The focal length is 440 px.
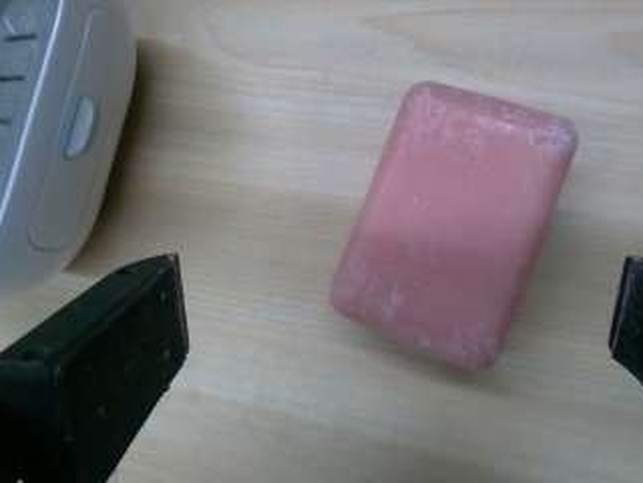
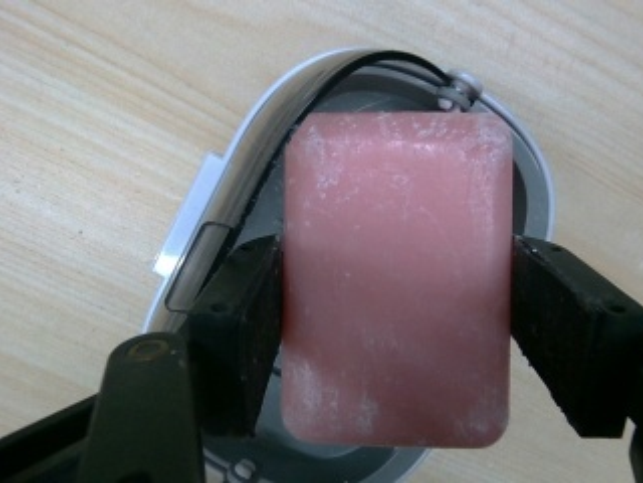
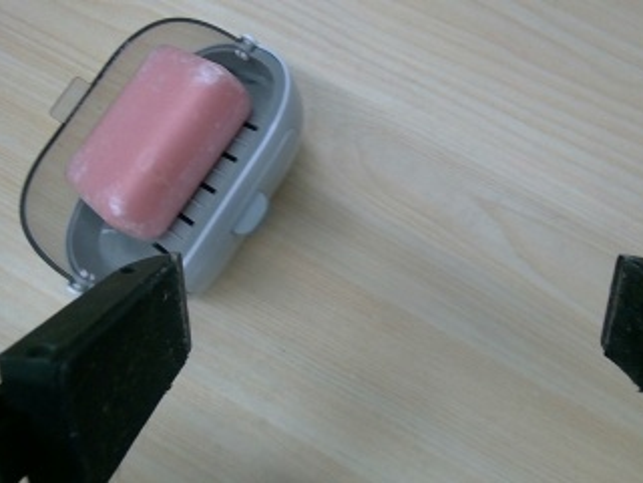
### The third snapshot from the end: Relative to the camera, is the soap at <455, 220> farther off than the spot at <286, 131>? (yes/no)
no

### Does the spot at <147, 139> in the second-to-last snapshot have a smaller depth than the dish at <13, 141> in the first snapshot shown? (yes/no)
no

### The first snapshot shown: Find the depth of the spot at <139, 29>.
7.8 inches

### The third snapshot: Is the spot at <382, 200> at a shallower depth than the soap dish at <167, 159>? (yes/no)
no

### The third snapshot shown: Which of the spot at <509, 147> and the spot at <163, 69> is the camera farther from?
the spot at <509, 147>

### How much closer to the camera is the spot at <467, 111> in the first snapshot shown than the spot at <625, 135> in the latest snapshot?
4.0 inches

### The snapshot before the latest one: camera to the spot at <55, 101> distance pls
6.2 inches

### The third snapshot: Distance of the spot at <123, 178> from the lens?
7.1 inches

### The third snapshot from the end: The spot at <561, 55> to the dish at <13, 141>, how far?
7.0 inches

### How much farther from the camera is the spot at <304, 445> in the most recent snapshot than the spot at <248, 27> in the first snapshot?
1.4 inches

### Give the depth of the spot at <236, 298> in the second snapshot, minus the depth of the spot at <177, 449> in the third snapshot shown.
-5.8 inches

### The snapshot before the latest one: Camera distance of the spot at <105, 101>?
6.2 inches

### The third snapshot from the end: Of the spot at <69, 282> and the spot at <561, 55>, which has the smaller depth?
the spot at <561, 55>

